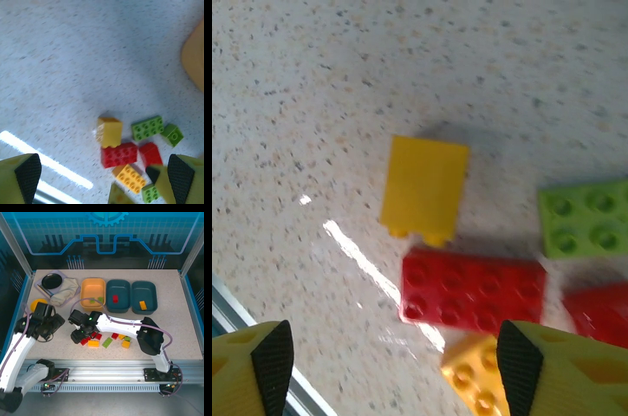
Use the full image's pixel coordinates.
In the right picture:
Query: Find: distance between gripper tips and the yellow brick at [423, 186]. [mm] Use a full sentence.
Result: The gap from the gripper tips to the yellow brick at [423, 186] is around 65 millimetres.
Query: pointing line of jaws within 30 millimetres of the long red brick at [471, 290]
True or false?
Result: false
Query: How far past the fingertips, in the pointing direction, is the long red brick at [471, 290], in mm? Use a full sentence.
Result: Along the tool axis, the long red brick at [471, 290] sits beyond the tool tip by 50 millimetres.
